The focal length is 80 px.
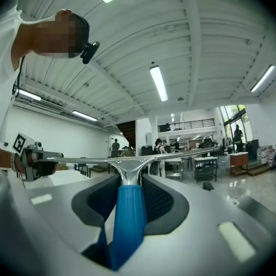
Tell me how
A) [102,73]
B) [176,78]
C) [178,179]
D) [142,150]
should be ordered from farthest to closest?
[142,150] > [178,179] > [176,78] > [102,73]

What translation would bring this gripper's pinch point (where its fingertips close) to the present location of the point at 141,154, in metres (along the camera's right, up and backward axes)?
(0.176, -0.694, -3.544)

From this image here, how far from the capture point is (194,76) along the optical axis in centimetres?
141.1

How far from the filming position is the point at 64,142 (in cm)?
306.0

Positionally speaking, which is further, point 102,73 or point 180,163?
point 180,163

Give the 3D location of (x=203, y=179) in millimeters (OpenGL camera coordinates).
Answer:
(2239, -1423, -2224)

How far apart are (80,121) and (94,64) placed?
3.373m

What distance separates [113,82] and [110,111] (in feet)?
6.217

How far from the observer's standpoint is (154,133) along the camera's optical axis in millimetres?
3306

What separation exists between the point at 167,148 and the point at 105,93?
304.7 cm

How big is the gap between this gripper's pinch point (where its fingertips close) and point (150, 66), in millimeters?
2100

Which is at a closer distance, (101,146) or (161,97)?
(161,97)

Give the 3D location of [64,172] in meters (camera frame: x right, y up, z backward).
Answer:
(-1.792, -0.867, -1.484)

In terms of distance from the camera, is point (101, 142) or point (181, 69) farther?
point (101, 142)

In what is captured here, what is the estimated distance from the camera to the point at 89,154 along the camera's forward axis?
4.325 m

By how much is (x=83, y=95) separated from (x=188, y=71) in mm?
3069

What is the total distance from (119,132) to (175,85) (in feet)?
14.720

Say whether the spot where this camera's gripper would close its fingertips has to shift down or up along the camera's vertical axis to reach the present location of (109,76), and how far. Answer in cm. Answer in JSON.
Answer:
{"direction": "up", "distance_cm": 149.5}

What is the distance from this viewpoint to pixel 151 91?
89.99 inches

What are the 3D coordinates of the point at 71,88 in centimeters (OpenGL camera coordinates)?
(-197.8, 146.9, -173.4)

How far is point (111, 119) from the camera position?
161.59 inches

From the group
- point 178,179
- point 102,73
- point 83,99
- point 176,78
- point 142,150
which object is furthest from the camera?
point 142,150

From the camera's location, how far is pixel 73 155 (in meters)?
3.434

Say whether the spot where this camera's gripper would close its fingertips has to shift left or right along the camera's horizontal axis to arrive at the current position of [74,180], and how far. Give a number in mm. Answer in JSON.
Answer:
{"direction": "left", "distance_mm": 1148}

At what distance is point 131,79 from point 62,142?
13.220ft

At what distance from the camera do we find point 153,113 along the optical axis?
344.2 centimetres

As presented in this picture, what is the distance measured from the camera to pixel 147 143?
4.717 metres
